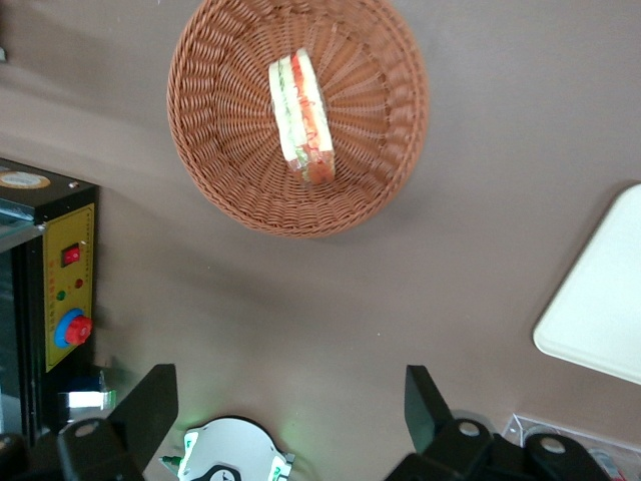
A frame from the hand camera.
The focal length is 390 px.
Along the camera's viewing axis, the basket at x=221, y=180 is 19.2 inches out.
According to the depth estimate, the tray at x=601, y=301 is 21.1 inches from the camera.
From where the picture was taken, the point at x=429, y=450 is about 3.7 inches away.
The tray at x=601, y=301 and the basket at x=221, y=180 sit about 21.2 inches from each other.
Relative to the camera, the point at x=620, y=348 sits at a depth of 22.0 inches.
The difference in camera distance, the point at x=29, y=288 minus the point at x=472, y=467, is 14.6 inches.
